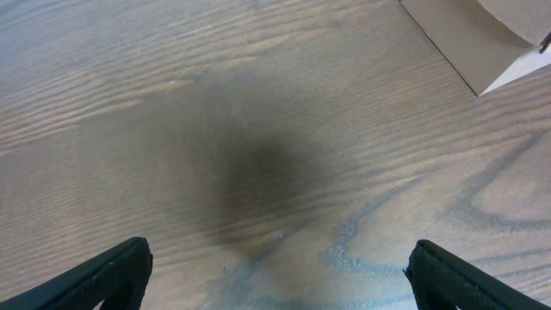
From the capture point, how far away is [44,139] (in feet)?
1.02

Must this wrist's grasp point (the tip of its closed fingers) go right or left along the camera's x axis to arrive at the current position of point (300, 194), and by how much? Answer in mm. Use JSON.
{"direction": "right", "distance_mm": 22}

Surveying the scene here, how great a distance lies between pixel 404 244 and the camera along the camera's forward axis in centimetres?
22.7

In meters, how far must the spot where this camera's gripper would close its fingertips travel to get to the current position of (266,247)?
0.15

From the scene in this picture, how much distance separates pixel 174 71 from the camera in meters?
0.32

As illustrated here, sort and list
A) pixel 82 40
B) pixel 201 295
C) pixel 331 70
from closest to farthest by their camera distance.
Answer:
pixel 201 295 → pixel 331 70 → pixel 82 40

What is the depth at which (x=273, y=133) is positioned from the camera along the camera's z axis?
27.5 cm

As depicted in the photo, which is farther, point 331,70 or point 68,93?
point 68,93

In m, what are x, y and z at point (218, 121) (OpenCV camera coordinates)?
(-0.060, -0.034, 0.288)

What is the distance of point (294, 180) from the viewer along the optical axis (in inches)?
10.11

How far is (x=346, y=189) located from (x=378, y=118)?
0.08 m

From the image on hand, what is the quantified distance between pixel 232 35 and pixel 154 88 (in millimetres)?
107

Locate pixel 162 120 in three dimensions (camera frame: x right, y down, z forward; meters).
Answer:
(-0.122, -0.038, 0.298)

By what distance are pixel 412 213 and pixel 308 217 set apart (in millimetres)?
87

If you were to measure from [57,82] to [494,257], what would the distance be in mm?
484

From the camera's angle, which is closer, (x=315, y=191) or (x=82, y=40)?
(x=315, y=191)

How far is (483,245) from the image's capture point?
219 millimetres

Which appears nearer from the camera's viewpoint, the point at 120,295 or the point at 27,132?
the point at 120,295

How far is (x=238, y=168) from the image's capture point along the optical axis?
268 mm

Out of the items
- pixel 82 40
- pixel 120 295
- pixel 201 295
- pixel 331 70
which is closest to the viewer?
pixel 120 295

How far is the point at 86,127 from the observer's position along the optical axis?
0.31 meters

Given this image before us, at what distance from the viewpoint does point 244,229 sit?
9.78 inches

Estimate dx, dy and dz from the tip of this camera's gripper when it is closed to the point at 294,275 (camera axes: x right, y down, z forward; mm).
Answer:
(15, 65, 136)

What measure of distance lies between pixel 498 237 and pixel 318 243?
142 mm

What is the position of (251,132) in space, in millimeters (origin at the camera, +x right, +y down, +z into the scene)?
(-25, -23, 279)

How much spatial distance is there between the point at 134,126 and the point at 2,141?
0.536 ft

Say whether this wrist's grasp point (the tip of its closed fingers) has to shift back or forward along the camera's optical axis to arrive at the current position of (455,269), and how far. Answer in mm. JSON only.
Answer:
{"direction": "back", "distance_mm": 23}
